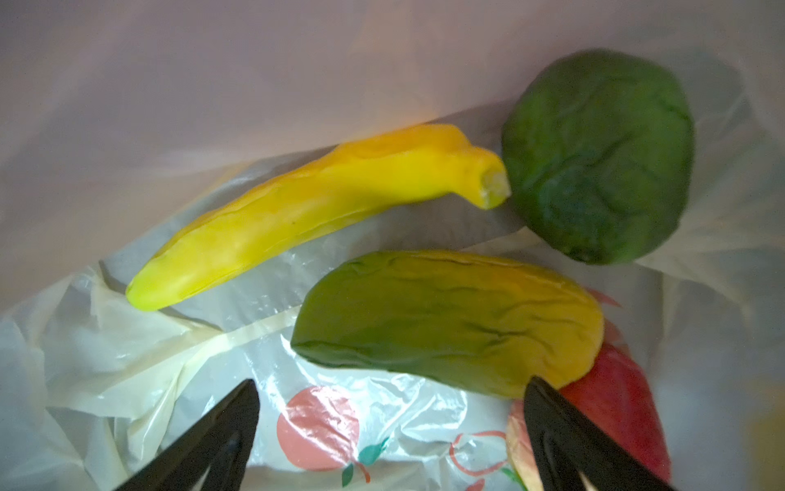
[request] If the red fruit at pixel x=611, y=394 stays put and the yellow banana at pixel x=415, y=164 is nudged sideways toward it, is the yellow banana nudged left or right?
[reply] Right.
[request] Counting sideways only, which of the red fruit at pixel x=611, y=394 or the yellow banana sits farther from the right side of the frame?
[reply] The yellow banana.
